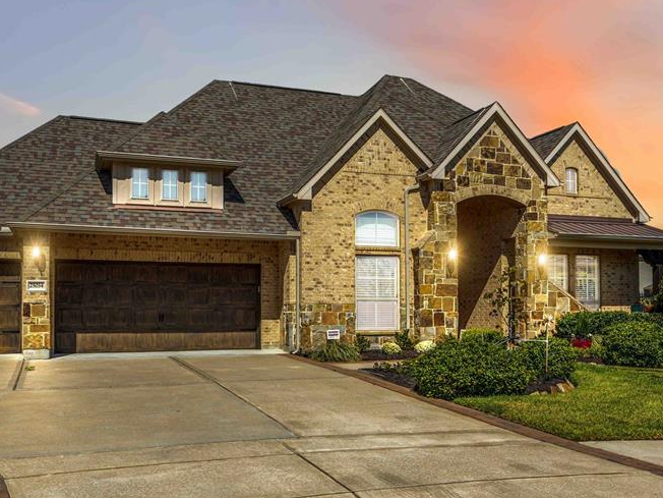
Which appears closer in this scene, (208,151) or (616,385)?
(616,385)

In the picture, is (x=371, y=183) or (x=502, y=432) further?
(x=371, y=183)

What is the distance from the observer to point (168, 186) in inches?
812

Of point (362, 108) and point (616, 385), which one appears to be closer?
point (616, 385)

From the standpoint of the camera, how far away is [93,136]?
24.0 meters

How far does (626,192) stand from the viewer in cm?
3069

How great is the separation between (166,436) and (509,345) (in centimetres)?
1307

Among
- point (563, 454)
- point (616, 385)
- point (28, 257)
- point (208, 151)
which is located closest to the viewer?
point (563, 454)

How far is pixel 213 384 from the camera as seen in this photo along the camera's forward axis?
14427mm

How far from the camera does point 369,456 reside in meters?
8.82

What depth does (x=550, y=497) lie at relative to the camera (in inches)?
295

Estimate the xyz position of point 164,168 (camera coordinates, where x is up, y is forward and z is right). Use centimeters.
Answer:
(251, 2051, -522)

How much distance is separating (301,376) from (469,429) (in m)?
5.89

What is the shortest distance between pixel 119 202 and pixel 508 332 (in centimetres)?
1371

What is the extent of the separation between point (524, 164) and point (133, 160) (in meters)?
12.8

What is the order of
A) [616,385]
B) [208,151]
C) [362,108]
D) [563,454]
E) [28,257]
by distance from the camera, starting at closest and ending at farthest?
[563,454] < [616,385] < [28,257] < [208,151] < [362,108]

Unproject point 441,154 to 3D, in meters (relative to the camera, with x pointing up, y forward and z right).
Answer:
(3.07, 21.89, 3.53)

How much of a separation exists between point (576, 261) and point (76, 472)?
2368 cm

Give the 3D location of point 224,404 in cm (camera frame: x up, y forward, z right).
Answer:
(-279, 1213, -194)

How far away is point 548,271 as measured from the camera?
2644 centimetres

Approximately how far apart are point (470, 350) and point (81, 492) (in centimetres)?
916

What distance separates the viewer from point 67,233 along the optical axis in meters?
19.4

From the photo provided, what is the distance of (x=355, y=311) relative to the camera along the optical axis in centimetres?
2132
